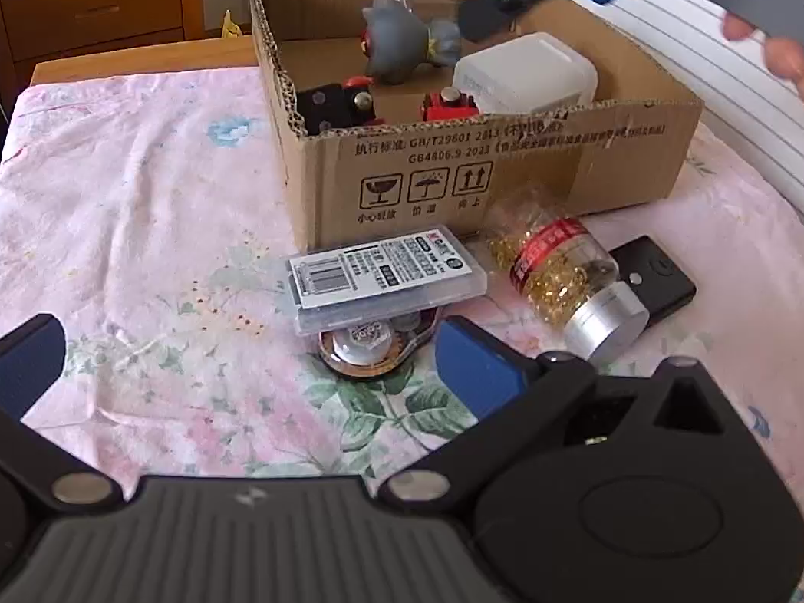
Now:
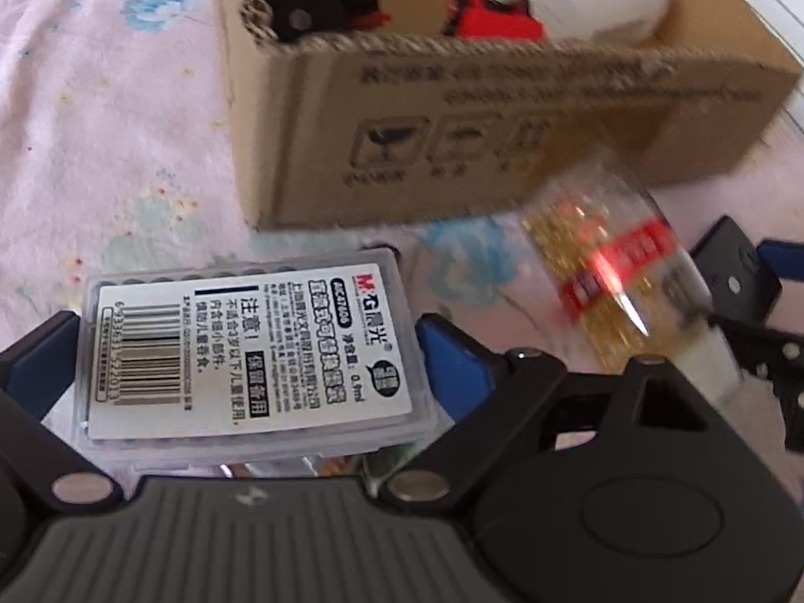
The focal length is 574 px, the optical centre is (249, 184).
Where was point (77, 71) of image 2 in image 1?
[181, 173]
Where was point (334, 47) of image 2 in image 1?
[338, 135]
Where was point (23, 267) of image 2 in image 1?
[158, 286]
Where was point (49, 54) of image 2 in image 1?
[160, 163]
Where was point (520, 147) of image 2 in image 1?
[469, 189]
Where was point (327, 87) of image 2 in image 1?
[338, 158]
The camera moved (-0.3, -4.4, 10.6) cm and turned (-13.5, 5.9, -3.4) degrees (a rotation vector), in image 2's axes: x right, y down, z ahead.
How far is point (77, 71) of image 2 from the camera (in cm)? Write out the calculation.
Same point in image 1: (181, 173)
Lens distortion: too large to triangulate
Depth ≈ 22.6 cm
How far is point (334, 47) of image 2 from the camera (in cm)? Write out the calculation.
Same point in image 1: (338, 135)
Lens distortion: small
With the camera's turn undone = (338, 135) rotated by (13.5, -5.9, 3.4) degrees = (288, -1)
Parallax in y = -1 − 47 = -48 px
Pixels from centre = -1 − 184 = -185 px
Depth = (focal length × move down − pixels from centre × move ahead) ÷ parallax = (574 × (-4.4) − (-185) × 10.6) ÷ (-48) = (-2525.6 − (-1961)) ÷ (-48) = -564.6 ÷ (-48) = 11.8 cm
